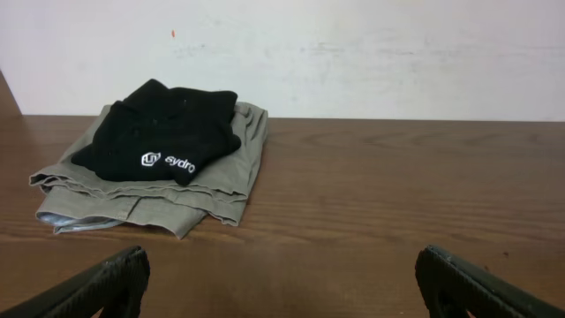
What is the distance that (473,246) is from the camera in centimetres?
31.9

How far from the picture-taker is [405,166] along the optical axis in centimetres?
46.3

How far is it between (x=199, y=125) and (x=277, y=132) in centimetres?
19.5

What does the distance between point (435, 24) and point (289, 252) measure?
495mm

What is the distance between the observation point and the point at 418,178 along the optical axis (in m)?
0.434

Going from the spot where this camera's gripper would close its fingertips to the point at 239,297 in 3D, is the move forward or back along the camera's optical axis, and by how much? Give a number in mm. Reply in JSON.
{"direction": "forward", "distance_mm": 169}

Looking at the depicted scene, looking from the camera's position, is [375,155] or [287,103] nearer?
[375,155]

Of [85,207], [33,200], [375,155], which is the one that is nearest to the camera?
[85,207]

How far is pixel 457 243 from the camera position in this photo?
0.323m

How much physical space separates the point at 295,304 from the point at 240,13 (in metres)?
0.479

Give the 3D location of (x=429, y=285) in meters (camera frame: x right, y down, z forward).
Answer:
(0.046, 0.040, 0.089)

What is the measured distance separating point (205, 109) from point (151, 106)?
0.076 m

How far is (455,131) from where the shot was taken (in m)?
0.582

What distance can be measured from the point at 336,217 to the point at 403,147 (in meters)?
0.237

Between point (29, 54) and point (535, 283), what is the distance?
85.3cm

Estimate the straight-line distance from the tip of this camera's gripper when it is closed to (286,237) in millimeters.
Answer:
240

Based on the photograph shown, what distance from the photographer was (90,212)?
0.305m

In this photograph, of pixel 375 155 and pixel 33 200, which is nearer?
pixel 33 200

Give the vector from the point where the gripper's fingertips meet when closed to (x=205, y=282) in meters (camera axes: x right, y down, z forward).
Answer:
(-0.076, 0.085, 0.181)

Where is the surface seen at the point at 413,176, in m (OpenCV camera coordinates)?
(0.197, 0.025, 0.438)

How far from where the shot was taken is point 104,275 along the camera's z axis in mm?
73

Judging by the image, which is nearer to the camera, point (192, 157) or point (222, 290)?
point (222, 290)

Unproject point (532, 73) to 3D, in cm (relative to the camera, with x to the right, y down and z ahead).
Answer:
(50.0, -17.3, 57.2)

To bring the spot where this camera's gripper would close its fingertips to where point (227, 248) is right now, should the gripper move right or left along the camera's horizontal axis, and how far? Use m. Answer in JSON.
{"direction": "left", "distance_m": 0.062}

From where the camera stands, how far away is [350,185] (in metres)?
0.418

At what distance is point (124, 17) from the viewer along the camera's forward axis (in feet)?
1.695

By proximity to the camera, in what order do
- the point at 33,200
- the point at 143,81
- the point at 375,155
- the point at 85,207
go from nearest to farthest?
1. the point at 85,207
2. the point at 33,200
3. the point at 375,155
4. the point at 143,81
